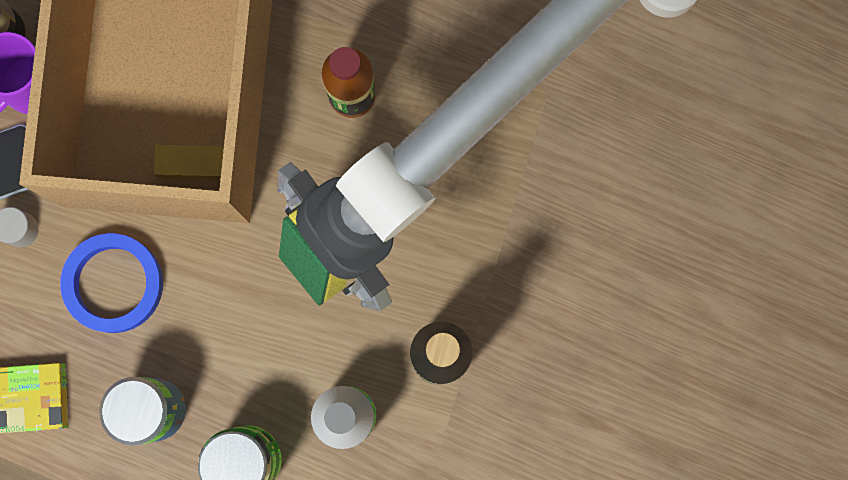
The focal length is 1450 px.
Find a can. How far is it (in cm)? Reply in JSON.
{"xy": [142, 410], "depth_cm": 140.5}
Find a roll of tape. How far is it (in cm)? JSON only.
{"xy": [75, 271], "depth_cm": 151.7}
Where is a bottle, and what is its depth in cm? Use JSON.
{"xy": [343, 417], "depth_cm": 138.3}
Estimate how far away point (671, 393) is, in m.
1.530
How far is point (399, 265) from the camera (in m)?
1.543
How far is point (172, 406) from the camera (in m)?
1.440
